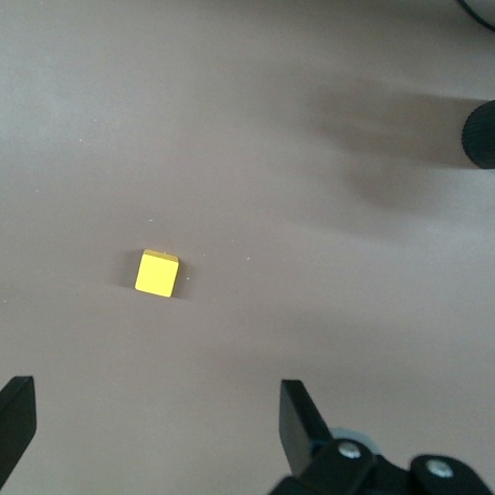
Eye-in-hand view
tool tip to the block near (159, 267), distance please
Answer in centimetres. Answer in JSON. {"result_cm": 39.9}
